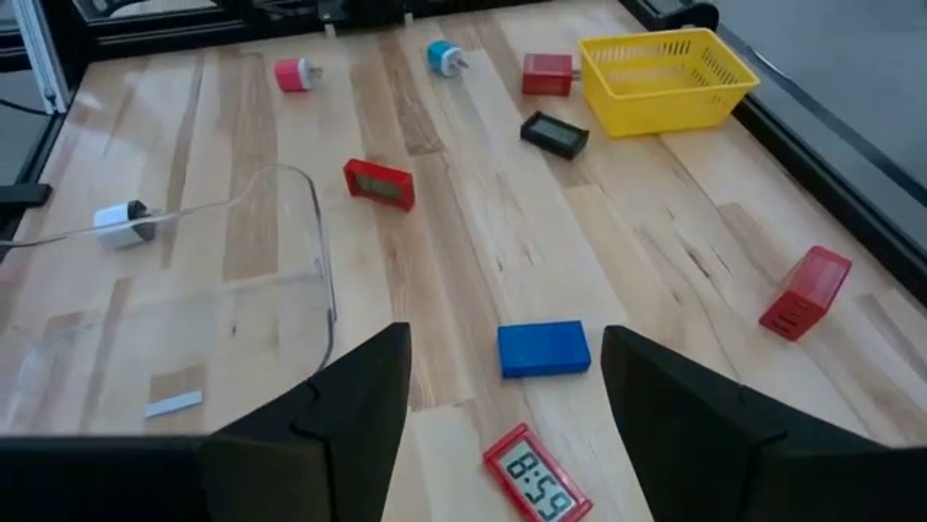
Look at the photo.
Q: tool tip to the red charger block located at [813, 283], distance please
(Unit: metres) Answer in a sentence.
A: The red charger block located at [813, 283] sits 0.317 m from the gripper's fingertips.
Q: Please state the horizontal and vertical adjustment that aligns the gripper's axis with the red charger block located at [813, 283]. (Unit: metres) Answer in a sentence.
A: To line the gripper up with the red charger block located at [813, 283] in its own frame, it should move 0.233 m right and 0.071 m down.
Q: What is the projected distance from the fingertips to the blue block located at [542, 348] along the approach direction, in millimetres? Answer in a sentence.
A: The along-axis distance from the fingertips to the blue block located at [542, 348] works out to 194 mm.
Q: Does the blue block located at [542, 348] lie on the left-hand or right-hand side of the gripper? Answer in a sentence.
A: From the hand's current position, the blue block located at [542, 348] is to the right.
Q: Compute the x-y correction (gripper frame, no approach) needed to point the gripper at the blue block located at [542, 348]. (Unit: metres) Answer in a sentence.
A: The in-plane displacement from the gripper axis to the blue block located at [542, 348] amounts to 0.045 m right and 0.117 m down.
